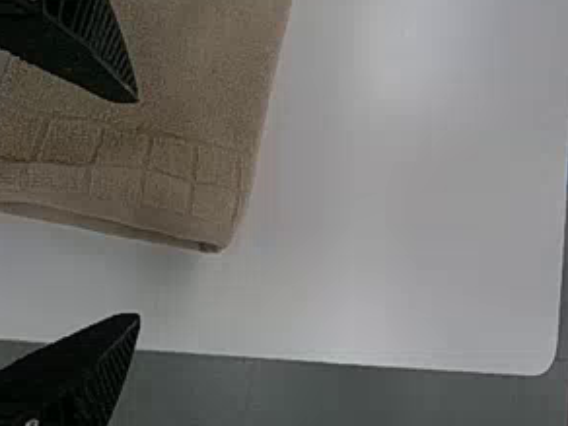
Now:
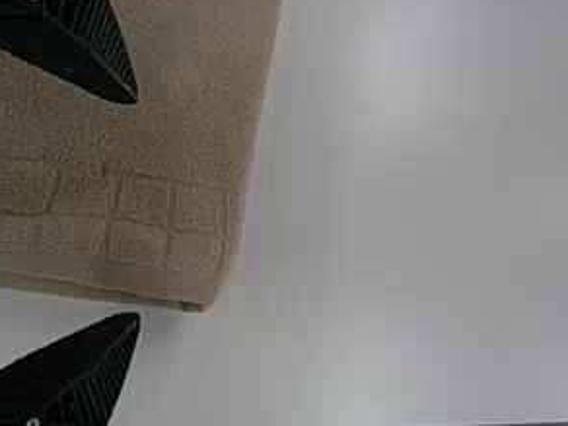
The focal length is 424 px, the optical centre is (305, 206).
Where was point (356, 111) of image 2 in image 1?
[358, 88]
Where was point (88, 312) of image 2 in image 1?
[127, 249]
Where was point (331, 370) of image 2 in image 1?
[323, 313]
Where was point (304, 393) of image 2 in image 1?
[299, 330]
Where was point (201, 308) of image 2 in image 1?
[218, 249]
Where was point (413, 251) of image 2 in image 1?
[402, 217]
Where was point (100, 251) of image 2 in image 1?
[136, 197]
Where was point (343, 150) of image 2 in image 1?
[344, 123]
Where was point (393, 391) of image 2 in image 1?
[377, 336]
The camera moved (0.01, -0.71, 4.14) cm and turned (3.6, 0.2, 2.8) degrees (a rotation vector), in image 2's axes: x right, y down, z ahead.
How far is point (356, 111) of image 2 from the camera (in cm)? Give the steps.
Same point in image 1: (358, 88)
Lens distortion: small
With the camera's turn undone = (358, 88) rotated by (-3.6, -0.2, -2.8) degrees = (351, 114)
Disparity in x = 351 - 356 = -5 px, too small to triangulate
Depth ≈ 33.1 cm
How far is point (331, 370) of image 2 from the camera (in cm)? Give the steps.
Same point in image 1: (323, 313)
Lens distortion: small
With the camera's turn undone = (323, 313) rotated by (-3.6, -0.2, -2.8) degrees = (328, 341)
Disparity in y = 341 - 370 = -29 px
Pixels from centre = 341 - 206 = 135 px
Depth = (focal length * move down - pixels from centre * move ahead) / disparity = (424 * (-0.71) - 135 * 4.14) / (-29) = (-301.04 - 558.9) / (-29) = -859.94 / (-29) = 29.7 cm
